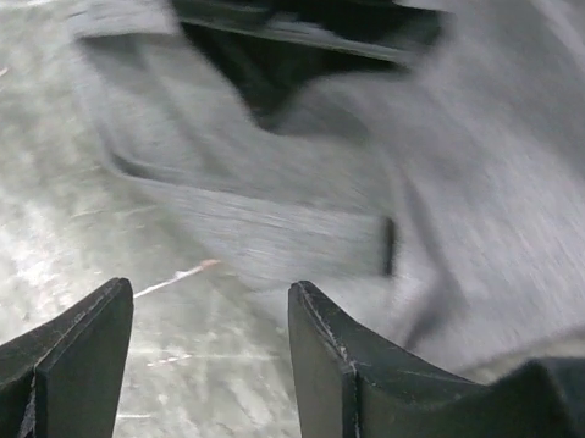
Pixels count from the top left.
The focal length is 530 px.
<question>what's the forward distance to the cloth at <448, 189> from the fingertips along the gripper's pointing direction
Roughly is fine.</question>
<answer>10 centimetres</answer>
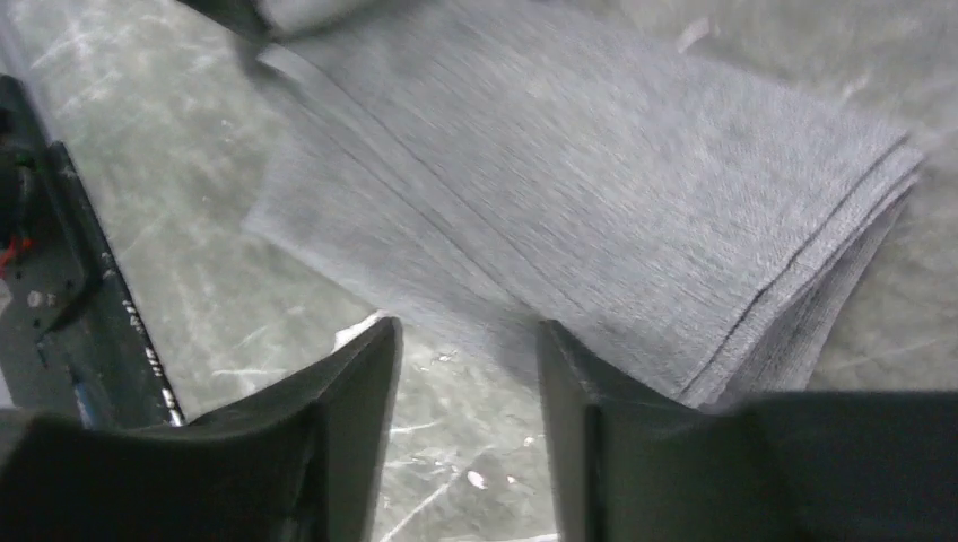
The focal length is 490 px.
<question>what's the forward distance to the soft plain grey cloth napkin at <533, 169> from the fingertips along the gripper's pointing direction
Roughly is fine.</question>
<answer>7 centimetres</answer>
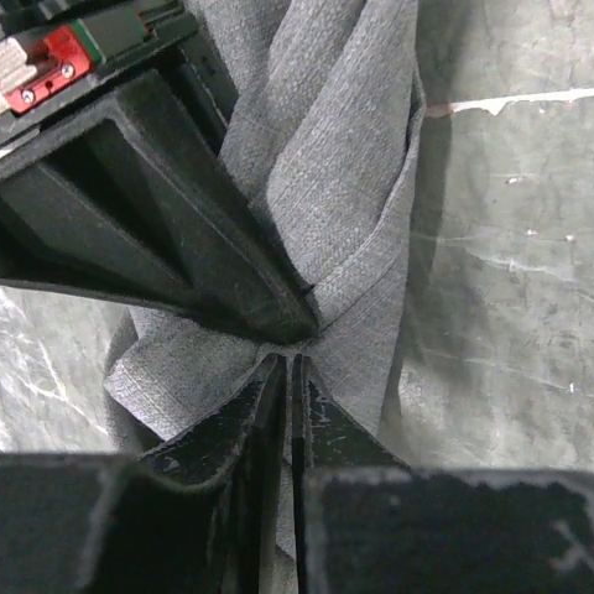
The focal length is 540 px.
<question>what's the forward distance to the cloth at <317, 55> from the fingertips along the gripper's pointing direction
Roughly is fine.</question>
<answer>4 centimetres</answer>
